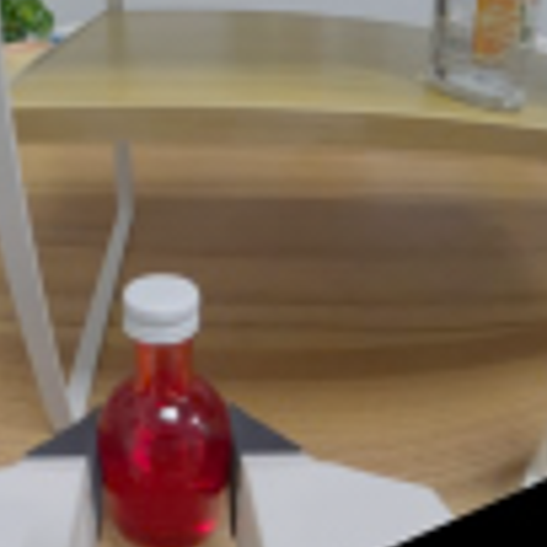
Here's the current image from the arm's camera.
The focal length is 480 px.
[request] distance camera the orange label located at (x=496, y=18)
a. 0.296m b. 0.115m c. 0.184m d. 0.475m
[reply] b
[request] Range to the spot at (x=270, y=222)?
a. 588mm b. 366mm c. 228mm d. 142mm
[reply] b
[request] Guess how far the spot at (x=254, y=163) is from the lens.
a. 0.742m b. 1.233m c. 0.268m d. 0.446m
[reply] d
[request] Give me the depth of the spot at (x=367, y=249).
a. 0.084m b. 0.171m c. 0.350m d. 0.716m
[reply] c
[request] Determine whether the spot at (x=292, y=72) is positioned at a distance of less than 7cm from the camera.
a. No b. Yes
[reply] a
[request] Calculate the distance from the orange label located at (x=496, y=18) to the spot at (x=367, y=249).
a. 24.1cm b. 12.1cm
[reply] a
